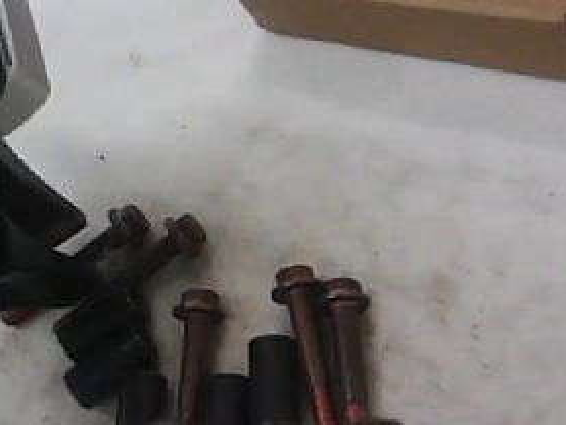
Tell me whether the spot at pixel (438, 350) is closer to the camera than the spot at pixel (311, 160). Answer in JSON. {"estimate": true}
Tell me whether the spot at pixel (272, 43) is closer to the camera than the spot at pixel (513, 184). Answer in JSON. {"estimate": false}
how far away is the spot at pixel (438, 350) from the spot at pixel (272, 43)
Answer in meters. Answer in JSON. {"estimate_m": 0.169}
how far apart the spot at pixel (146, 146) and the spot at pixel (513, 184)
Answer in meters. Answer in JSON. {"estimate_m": 0.167}
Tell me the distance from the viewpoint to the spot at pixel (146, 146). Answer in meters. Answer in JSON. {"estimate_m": 0.449}
